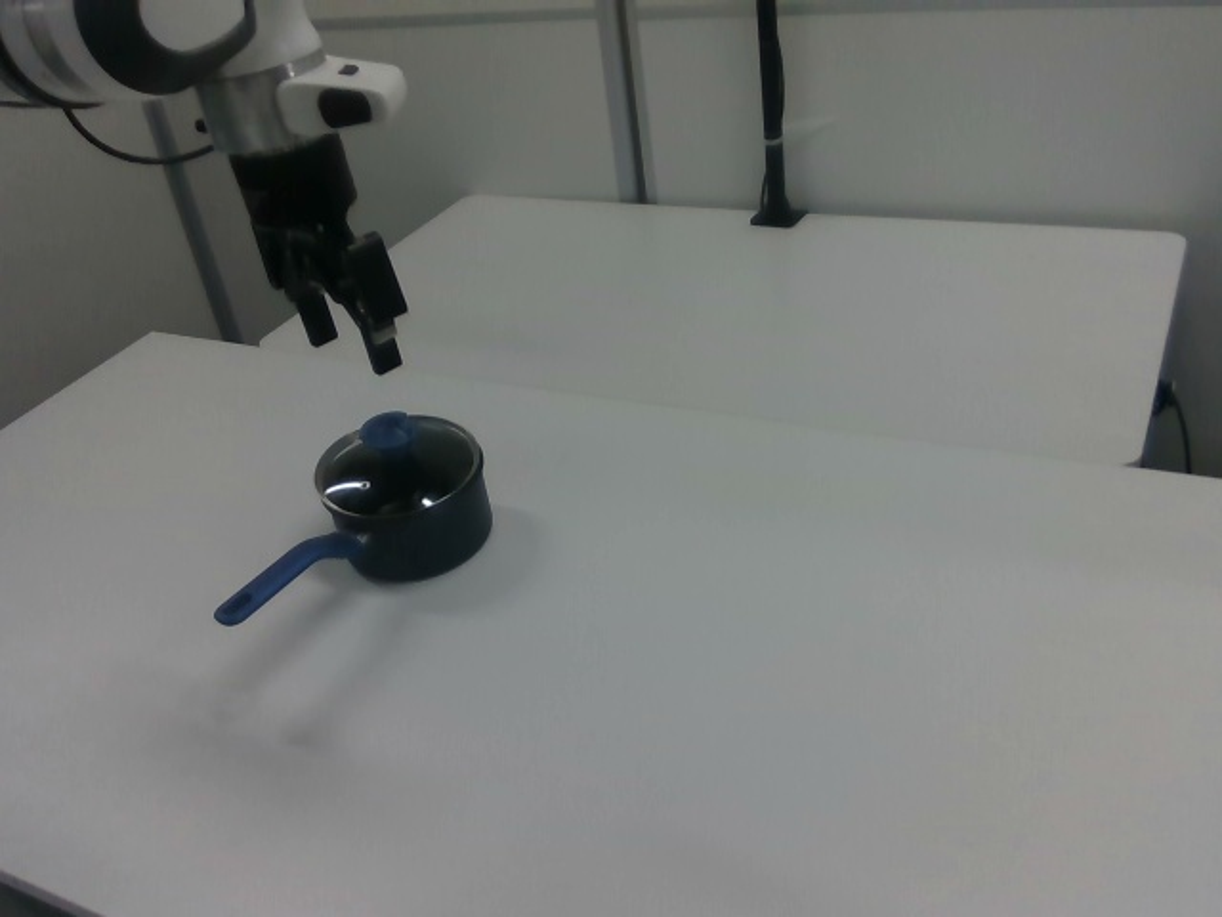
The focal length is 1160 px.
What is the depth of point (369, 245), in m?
0.777
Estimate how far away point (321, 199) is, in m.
0.778
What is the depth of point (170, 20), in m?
0.641
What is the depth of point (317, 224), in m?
0.783
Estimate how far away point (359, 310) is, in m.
0.805
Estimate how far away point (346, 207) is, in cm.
79.4
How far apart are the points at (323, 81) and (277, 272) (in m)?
0.187
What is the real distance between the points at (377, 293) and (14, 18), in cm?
27.1
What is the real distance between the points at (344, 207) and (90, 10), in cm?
20.9
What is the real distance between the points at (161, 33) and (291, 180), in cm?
14.1
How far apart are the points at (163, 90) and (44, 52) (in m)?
0.064
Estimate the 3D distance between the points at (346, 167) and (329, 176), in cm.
2.1
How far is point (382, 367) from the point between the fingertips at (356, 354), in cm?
5.0
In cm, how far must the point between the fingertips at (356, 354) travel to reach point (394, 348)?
5.8
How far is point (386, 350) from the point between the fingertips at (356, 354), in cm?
5.9
